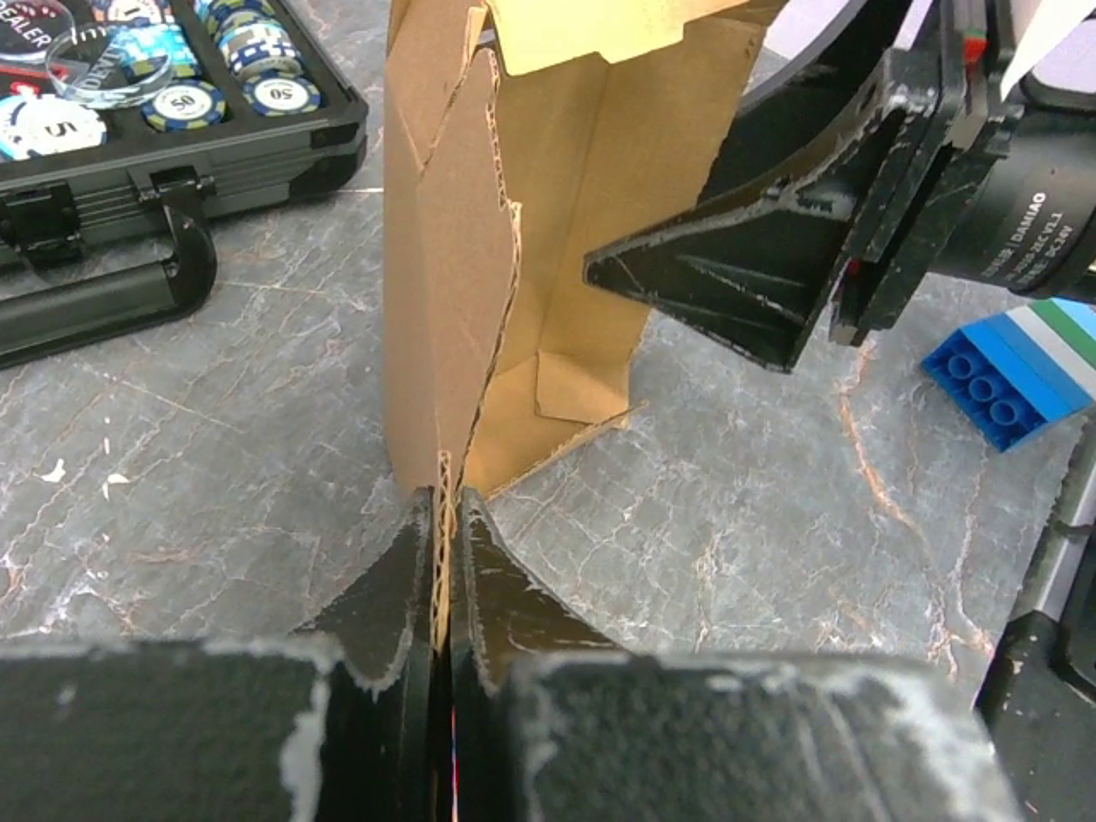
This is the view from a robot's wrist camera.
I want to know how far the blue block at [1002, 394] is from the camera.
approximately 38.9 centimeters

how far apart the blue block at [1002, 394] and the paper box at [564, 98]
approximately 30.4 centimeters

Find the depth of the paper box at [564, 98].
approximately 24.9 centimeters

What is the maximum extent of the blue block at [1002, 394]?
approximately 6.4 centimeters

